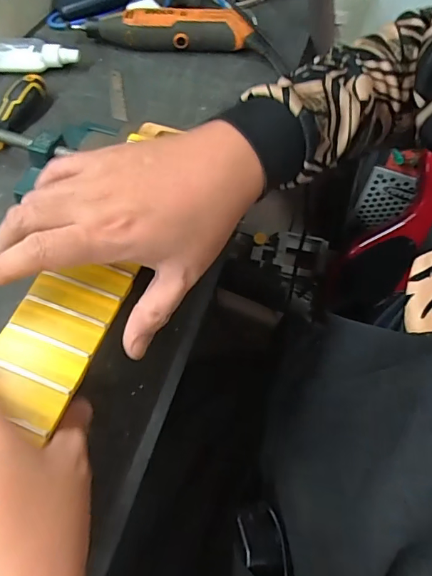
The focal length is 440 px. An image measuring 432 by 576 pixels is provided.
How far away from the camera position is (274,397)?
494 mm

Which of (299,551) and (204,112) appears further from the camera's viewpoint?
(204,112)

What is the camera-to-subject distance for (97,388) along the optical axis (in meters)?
0.331

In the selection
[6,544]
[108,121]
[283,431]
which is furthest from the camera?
[108,121]

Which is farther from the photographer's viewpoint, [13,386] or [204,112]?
[204,112]

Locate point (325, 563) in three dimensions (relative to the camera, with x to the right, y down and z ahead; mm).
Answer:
(77, 196, 351)

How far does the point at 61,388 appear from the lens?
0.874 ft

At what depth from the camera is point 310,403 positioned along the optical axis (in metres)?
0.393

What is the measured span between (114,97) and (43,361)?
1.211ft

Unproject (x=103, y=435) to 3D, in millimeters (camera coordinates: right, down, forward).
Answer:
(-81, 103, 319)

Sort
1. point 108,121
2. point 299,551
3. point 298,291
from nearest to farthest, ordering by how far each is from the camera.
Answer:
point 299,551
point 108,121
point 298,291

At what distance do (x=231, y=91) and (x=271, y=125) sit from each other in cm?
27.1

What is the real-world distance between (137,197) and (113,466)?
0.613ft

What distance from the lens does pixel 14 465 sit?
208mm

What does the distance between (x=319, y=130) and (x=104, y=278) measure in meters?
0.184

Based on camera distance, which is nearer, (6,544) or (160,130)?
(6,544)

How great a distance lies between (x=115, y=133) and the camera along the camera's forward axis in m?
0.459

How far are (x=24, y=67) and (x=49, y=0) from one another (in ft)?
0.654

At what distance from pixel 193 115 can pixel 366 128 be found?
23.8cm

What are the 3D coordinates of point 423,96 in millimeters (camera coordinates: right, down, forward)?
(159, -149, 339)

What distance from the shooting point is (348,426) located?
0.331 metres

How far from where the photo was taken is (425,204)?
67.8 cm

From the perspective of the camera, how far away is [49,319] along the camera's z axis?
0.285 m
